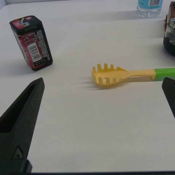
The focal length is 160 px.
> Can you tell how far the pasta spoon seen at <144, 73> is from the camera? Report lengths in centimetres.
Close to 28.1 centimetres.
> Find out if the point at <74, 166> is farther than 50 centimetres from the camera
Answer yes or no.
no
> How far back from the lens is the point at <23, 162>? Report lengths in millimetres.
Looks like 65 millimetres.
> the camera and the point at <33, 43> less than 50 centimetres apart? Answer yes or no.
yes
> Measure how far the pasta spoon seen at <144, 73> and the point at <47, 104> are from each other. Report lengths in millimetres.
182 millimetres or so.
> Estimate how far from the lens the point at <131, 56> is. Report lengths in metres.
Somewhere near 0.344 metres.
